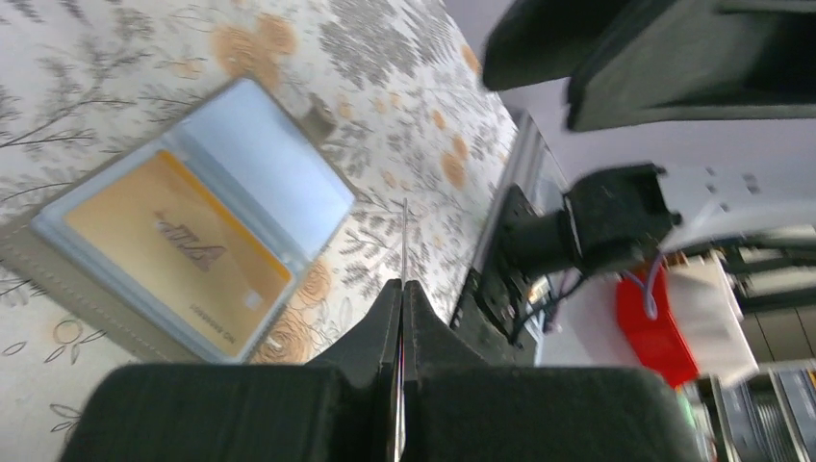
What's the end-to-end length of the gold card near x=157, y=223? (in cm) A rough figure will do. Somewhere around 9cm.
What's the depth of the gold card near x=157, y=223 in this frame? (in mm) Estimated at 174mm.
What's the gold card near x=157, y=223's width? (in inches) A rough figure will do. 2in, roughly.
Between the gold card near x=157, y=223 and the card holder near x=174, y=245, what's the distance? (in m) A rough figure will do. It comes to 0.01m.
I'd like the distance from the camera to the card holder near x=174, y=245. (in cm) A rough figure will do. Roughly 18cm.
